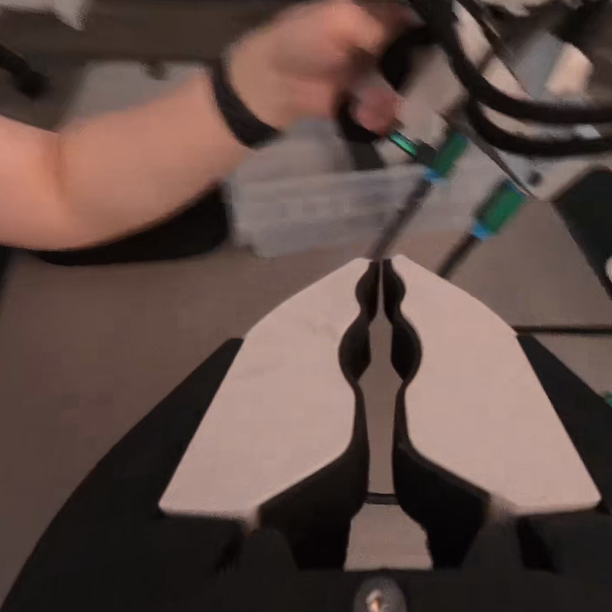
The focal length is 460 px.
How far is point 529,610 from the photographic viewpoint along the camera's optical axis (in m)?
0.05

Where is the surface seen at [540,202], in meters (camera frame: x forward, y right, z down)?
(0.518, 0.293, -0.130)

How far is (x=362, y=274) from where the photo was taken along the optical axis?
0.12 m

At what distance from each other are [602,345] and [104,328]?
1.493 feet

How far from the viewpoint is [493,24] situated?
0.24m

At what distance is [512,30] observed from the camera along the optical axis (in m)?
0.21

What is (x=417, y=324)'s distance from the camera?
0.10 metres

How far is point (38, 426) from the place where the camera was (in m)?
0.38

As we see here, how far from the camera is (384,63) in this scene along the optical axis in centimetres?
25.7

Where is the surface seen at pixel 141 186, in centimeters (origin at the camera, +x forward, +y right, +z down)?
(38.5, -12.4, -9.6)

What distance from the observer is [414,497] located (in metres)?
0.07

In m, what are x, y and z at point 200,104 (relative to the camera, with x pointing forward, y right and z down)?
(0.343, -0.072, -0.146)

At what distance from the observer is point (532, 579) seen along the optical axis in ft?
0.16
